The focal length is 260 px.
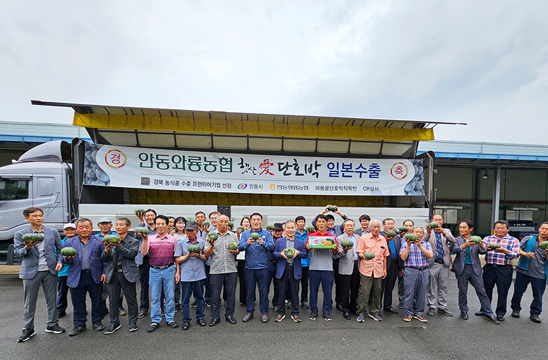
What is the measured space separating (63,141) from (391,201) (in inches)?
395

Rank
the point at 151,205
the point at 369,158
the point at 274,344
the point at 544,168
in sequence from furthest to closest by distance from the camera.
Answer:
the point at 544,168 → the point at 369,158 → the point at 151,205 → the point at 274,344

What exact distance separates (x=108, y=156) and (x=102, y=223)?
3638 mm

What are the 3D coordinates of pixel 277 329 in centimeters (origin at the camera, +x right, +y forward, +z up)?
(5, 393, -226)

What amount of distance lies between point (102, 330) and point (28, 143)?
934 cm

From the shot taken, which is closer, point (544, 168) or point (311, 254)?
point (311, 254)

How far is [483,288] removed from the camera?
177 inches

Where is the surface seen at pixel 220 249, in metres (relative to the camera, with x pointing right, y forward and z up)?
(-0.85, 4.16, -1.12)

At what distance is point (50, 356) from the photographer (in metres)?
3.19

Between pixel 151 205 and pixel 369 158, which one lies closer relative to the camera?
pixel 151 205

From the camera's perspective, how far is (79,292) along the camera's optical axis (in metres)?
3.76

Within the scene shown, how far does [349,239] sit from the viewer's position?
441 cm

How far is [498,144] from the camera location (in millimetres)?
14987

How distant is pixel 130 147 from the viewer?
708cm

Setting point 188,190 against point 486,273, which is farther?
point 188,190

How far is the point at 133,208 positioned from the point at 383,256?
5768mm

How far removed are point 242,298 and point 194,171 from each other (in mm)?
3873

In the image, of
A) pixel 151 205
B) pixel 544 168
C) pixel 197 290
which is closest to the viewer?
pixel 197 290

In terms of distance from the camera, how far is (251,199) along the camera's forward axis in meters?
8.31

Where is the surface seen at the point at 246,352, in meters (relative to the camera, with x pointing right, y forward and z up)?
(-0.36, 3.31, -2.20)

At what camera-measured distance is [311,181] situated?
784cm

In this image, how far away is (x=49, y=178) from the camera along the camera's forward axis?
655cm

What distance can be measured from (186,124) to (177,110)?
1.64ft
